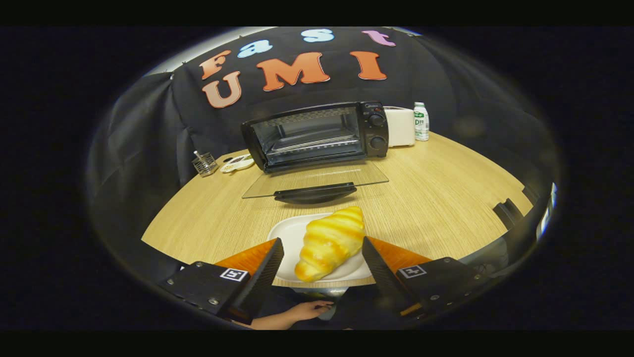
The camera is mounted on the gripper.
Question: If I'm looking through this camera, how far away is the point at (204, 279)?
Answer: It's 5.4 cm away.

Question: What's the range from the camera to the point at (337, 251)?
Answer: Somewhere near 15.9 cm.

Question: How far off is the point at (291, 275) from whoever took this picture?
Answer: Roughly 18.6 cm from the viewpoint.

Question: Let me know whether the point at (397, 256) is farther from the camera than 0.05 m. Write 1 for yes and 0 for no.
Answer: 1

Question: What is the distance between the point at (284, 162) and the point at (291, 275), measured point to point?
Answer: Roughly 36.3 cm in a straight line.

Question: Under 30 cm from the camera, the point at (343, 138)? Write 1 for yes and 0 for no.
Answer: 0

